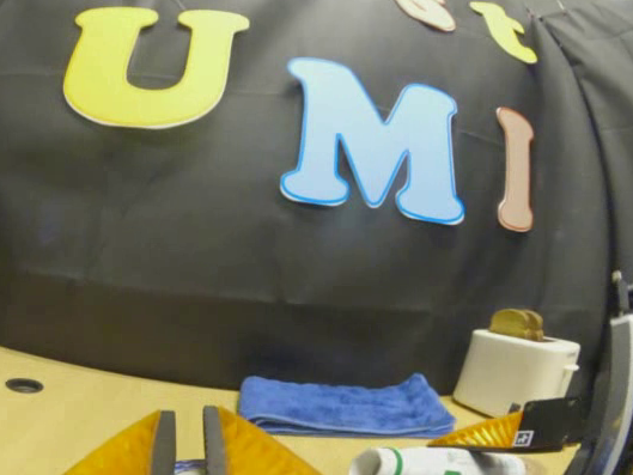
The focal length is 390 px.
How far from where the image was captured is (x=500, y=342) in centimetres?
64.6

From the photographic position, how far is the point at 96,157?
55.1 centimetres

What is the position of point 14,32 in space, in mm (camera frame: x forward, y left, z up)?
(500, 567, 514)

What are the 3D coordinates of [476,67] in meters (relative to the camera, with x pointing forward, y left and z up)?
(0.852, -0.464, 0.482)

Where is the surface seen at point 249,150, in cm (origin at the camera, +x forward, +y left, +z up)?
(63.9, 11.0, 17.2)

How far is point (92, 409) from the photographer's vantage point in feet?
1.319

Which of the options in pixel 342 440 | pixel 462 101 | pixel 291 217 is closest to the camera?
pixel 342 440

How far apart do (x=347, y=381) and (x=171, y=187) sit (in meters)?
0.507

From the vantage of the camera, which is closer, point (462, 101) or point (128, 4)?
point (128, 4)

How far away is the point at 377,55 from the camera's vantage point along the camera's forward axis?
756 mm

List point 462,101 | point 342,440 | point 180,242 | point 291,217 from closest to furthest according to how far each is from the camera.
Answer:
point 342,440 < point 180,242 < point 291,217 < point 462,101

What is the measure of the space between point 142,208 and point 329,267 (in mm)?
336

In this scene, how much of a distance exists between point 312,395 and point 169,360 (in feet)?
0.843

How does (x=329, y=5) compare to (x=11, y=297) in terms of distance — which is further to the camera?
(x=329, y=5)

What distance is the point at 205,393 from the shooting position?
1.911 ft

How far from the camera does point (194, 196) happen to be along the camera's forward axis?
601 mm

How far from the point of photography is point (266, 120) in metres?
0.656

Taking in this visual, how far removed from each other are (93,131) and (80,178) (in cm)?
10.2

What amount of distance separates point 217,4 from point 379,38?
0.369 m

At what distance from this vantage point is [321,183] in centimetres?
67.0

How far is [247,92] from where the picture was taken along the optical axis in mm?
652

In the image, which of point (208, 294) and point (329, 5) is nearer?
point (208, 294)

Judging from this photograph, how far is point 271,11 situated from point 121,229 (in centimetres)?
61.7
